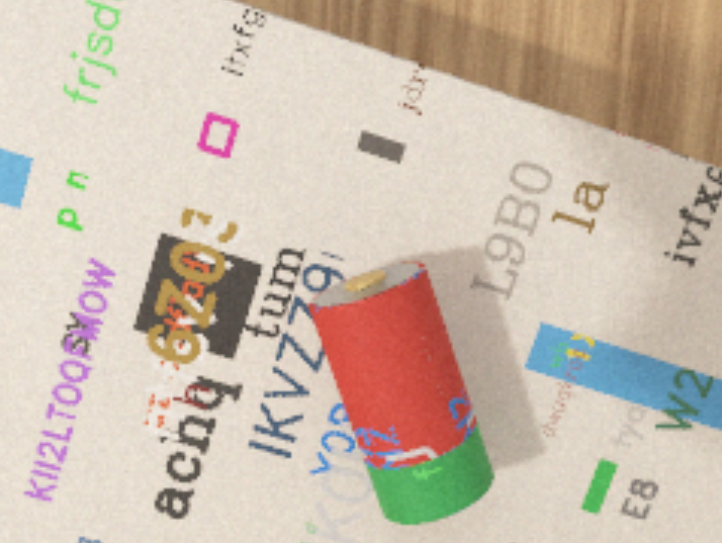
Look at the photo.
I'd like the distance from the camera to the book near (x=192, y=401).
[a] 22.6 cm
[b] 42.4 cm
[a] 22.6 cm
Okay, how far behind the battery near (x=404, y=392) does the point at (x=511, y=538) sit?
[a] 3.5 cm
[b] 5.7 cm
[a] 3.5 cm
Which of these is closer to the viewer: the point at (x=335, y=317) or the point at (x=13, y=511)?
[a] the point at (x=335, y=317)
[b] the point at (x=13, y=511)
[a] the point at (x=335, y=317)
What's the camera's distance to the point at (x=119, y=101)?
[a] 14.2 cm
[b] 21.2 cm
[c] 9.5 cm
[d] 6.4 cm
[b] 21.2 cm
